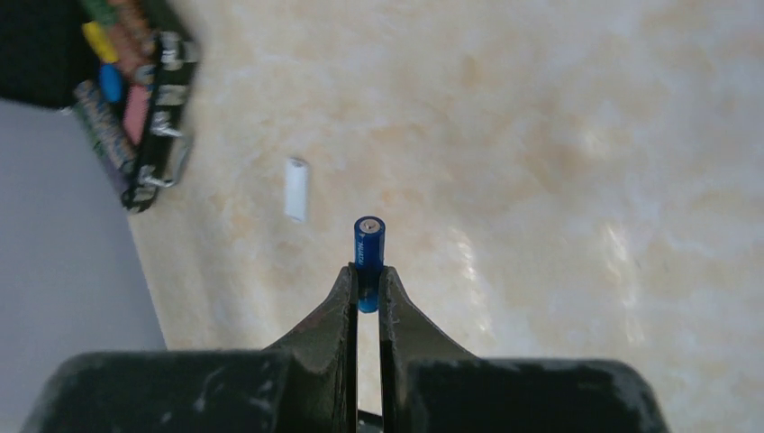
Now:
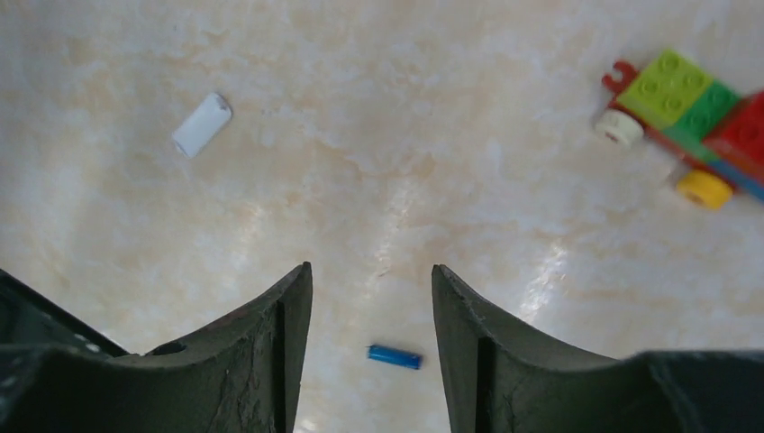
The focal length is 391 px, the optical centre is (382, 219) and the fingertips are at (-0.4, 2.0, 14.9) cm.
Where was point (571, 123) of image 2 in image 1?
out of view
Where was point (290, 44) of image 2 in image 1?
[308, 76]
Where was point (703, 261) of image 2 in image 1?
out of view
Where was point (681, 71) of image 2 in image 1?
out of view
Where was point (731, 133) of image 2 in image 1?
out of view
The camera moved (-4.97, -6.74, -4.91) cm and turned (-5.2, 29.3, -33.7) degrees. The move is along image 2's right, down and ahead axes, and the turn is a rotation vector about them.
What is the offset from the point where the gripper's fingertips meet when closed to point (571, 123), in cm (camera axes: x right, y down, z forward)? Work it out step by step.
Same point in image 1: out of view, so can't triangulate
Depth by eye: about 27.6 cm
Right of the camera: about 13.5 cm
Down from the camera: about -6.8 cm
Offset = (right, down, depth) - fingertips = (13.5, -6.8, 27.6) - (-0.4, 2.0, 14.9) = (13.9, -8.8, 12.7) cm
Would the fingertips close on that exact spot? no
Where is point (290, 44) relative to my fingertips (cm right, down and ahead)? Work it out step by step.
Same point in image 1: (308, 76)
Lens distortion: small
Corrected for the turn = (308, 76) rotated by (5.2, -29.3, 33.7) degrees = (203, -86)
Shift in y = -86 - 44 = -130 px
Pixels from centre = -86 - 219 = -305 px
Depth = (focal length * move down - pixels from centre * move ahead) / shift = (391 * (-6.74) - (-305) * (-4.91)) / (-130) = (-2635.34 - 1497.55) / (-130) = -4132.89 / (-130) = 31.8 cm
Right of the camera = (x - centre x) * depth / focal length = (290 - 382) * 31.8 / 391 = -7.5 cm
Down from the camera = (y - centre y) * depth / focal length = (44 - 219) * 31.8 / 391 = -14.2 cm
Offset = (right, down, depth) - fingertips = (-7.5, -14.2, 31.8) - (-0.4, 2.0, 14.9) = (-7.1, -16.2, 16.9) cm
Would the fingertips close on that exact spot? no
